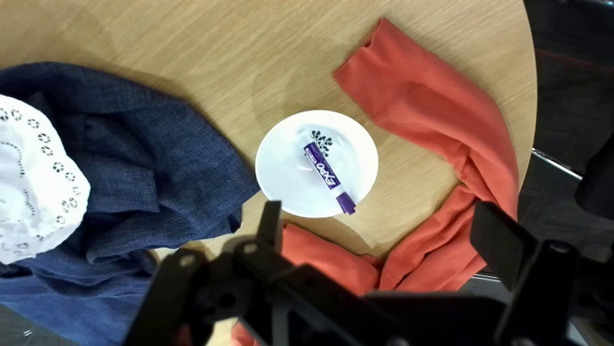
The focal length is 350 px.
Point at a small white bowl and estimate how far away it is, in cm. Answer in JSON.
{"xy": [290, 181], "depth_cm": 47.4}
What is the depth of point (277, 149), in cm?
45.9
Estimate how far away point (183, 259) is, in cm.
10.6
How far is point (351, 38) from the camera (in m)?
0.405
